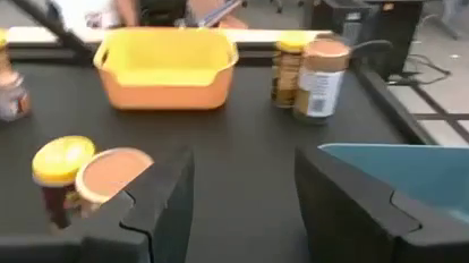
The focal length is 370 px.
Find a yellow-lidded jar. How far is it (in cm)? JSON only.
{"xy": [66, 153], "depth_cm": 30.4}
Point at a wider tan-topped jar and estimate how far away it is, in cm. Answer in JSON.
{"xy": [325, 57], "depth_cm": 48.4}
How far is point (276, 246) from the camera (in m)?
0.358
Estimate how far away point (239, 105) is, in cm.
57.6
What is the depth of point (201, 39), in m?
0.628
